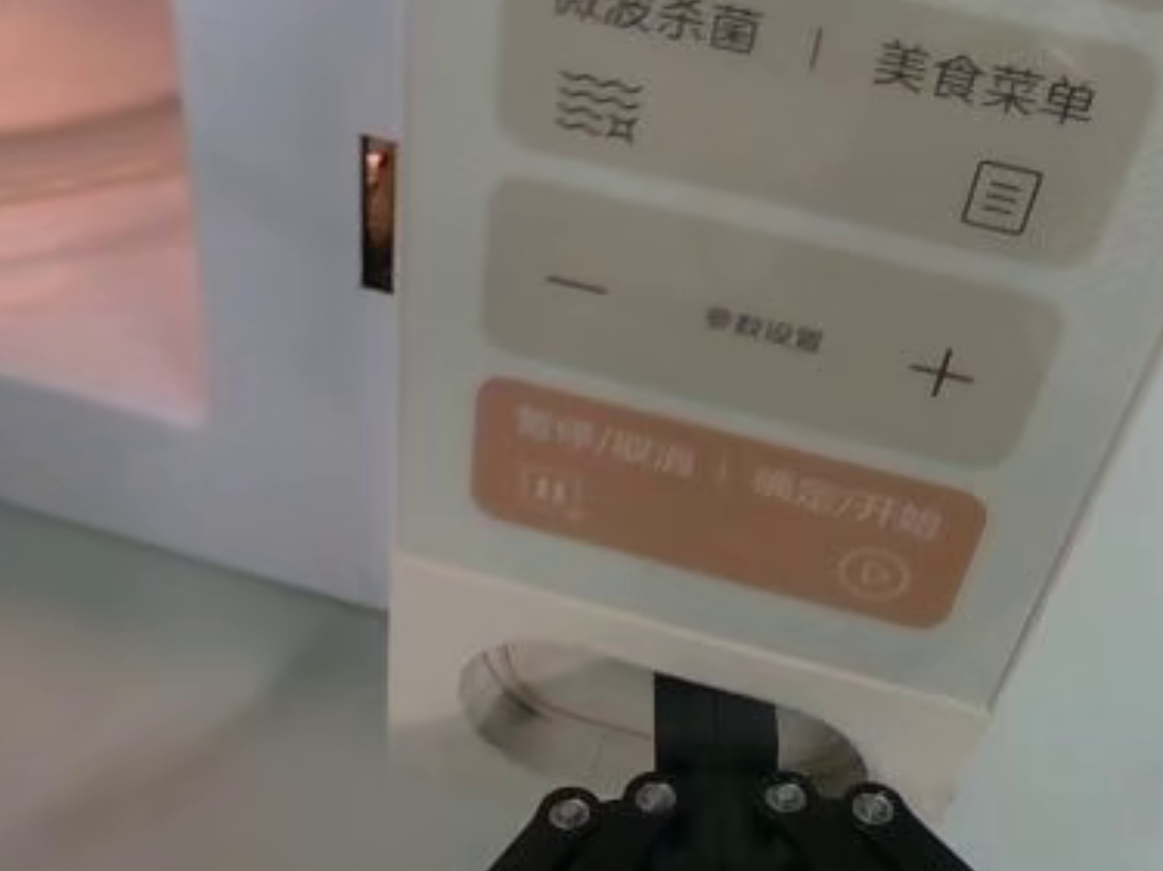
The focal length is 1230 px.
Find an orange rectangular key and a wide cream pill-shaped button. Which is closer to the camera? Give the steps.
Orange rectangular key: at (730, 497), depth ≈ 14.0 cm
Wide cream pill-shaped button: at (544, 695), depth ≈ 17.0 cm
Compare the depths: 14.0 < 17.0
Closer: orange rectangular key
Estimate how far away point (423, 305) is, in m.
0.14
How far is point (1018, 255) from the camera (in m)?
0.12
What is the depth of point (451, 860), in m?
0.19
